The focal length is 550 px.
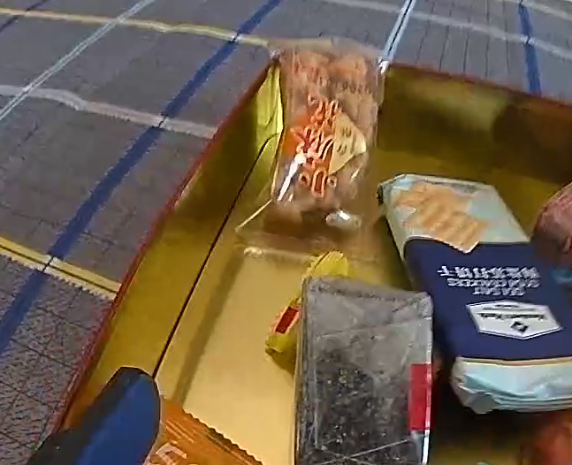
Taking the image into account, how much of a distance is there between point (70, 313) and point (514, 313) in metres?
0.162

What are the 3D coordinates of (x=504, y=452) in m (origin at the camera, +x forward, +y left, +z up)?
(0.162, -0.071, -0.075)

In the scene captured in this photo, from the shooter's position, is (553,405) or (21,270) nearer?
(553,405)

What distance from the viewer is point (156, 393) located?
104 millimetres

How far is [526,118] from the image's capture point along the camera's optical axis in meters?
0.238

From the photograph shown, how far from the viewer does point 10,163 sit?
263 millimetres

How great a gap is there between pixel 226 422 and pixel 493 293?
0.323 feet

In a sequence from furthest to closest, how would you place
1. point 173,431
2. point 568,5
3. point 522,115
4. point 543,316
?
point 568,5
point 522,115
point 543,316
point 173,431

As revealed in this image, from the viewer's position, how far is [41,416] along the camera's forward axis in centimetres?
16.8

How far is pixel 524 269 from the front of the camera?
0.183 meters

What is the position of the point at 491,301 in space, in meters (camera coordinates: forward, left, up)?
(0.166, -0.066, -0.023)

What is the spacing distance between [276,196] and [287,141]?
0.074ft

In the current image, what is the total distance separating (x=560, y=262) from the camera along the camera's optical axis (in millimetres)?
199

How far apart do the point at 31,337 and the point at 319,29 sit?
297mm

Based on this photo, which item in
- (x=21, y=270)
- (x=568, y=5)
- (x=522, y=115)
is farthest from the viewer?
(x=568, y=5)

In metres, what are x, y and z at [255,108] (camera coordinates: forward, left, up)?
(0.225, 0.014, 0.052)

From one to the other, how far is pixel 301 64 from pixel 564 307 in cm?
14.4

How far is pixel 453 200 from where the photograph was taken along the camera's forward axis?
219 millimetres

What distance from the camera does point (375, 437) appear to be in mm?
133

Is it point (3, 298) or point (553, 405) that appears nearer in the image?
point (553, 405)

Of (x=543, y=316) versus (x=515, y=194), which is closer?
(x=543, y=316)

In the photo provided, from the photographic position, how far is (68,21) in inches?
15.45
